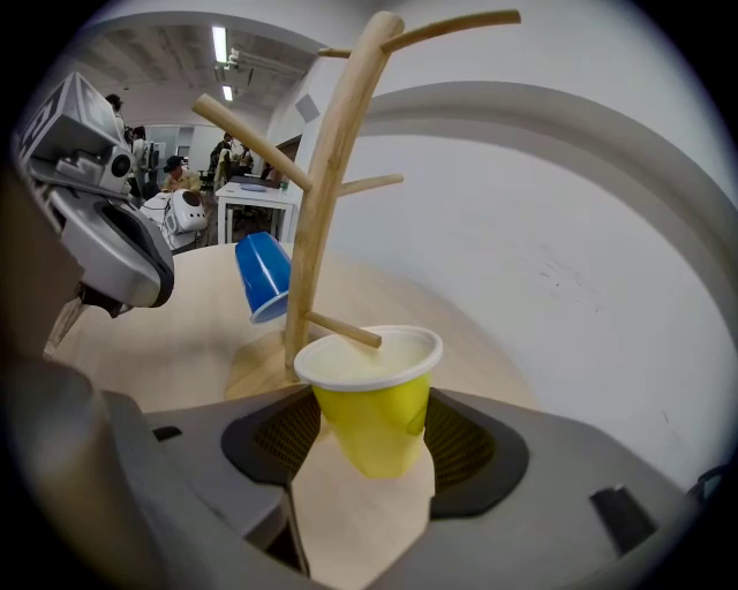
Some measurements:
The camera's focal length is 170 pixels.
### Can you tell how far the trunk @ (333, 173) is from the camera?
Along the camera's viewing axis, the trunk @ (333, 173) is 8.3 cm out.

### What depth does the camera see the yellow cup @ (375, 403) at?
Looking through the camera, the yellow cup @ (375, 403) is about 6.9 cm away.

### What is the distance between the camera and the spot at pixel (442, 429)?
The spot at pixel (442, 429) appears at a camera distance of 7.7 cm.

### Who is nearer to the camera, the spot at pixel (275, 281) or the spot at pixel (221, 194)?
From the camera's viewpoint, the closer of the spot at pixel (275, 281) and the spot at pixel (221, 194) is the spot at pixel (275, 281).

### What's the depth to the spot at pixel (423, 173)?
The z-distance from the camera to the spot at pixel (423, 173) is 63.5 cm.

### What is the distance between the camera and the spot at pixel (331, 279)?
The spot at pixel (331, 279) sits 45.3 cm from the camera.

